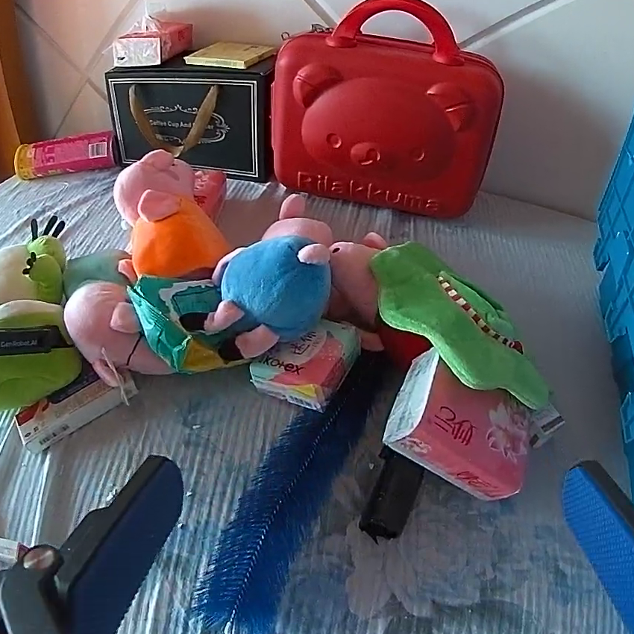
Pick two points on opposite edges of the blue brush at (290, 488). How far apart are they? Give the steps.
Real span ≈ 6.0 cm
Opposite edges: (256, 473), (323, 503)
Apparent span = √((323 − 256)² + (503 − 473)²) = 73 px
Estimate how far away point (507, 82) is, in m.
0.605
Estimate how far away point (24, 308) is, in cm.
35.4
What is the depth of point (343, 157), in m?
0.569
